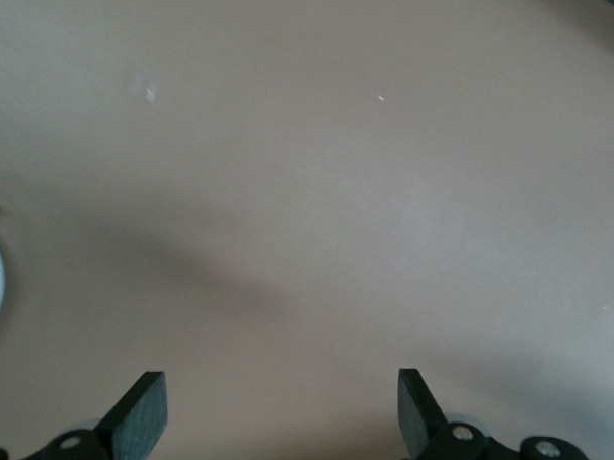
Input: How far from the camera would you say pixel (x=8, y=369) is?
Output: 35.1 centimeters
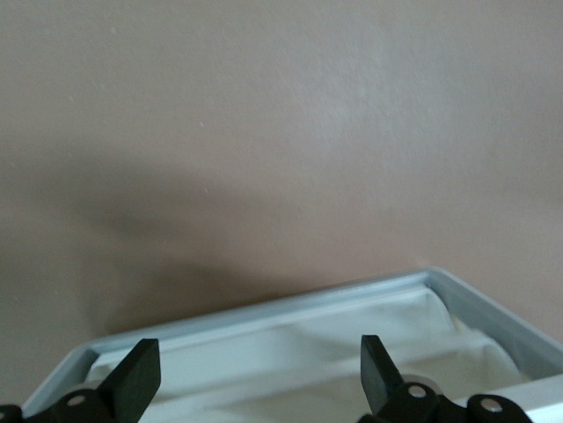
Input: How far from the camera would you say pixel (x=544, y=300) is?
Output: 29.0 centimeters
